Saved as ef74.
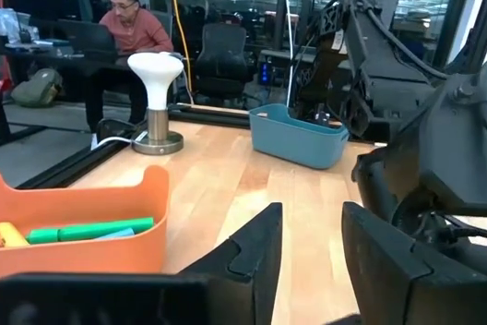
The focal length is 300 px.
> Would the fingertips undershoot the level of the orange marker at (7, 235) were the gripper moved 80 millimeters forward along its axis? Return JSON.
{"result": true}
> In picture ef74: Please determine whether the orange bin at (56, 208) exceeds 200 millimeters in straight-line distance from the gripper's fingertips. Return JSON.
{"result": true}
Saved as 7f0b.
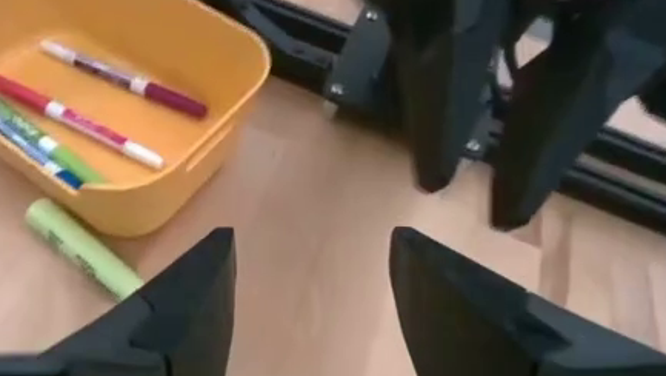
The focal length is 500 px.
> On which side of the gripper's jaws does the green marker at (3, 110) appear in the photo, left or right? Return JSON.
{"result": "left"}
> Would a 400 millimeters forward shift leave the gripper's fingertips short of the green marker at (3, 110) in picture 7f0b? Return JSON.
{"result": false}
